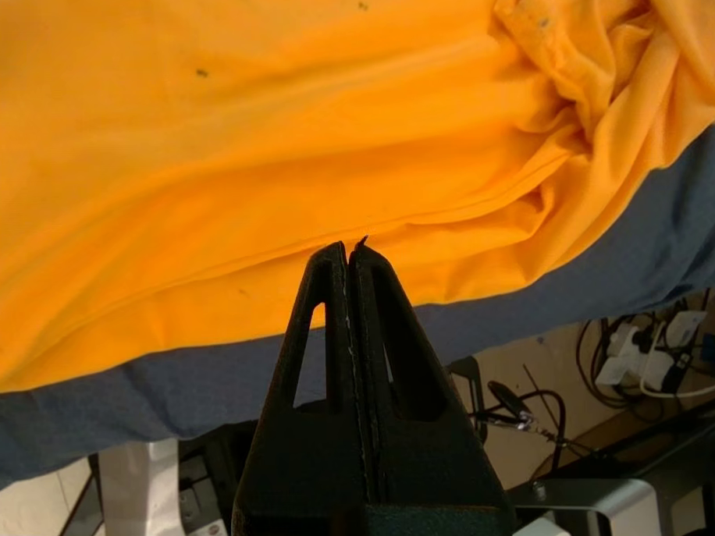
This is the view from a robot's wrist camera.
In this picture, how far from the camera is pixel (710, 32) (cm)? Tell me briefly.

The z-distance from the camera to pixel (710, 32) is 24.7 cm.

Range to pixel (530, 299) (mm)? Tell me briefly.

The range from the camera to pixel (530, 299) is 320 mm.

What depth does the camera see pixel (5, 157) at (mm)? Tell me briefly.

Looking through the camera, pixel (5, 157) is about 142 mm away.

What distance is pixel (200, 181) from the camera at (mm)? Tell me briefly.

The depth of pixel (200, 181) is 178 mm.

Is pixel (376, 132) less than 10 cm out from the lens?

nope

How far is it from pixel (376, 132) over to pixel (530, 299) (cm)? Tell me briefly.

Measured point to point, pixel (376, 132) and pixel (530, 299) are 16.9 cm apart.

